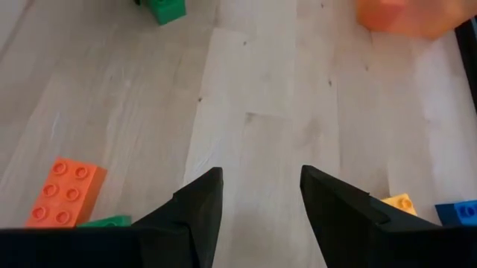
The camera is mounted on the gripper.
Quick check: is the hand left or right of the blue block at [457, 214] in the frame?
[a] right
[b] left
b
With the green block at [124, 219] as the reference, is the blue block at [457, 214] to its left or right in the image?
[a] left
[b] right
b
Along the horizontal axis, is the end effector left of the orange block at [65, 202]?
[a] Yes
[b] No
b
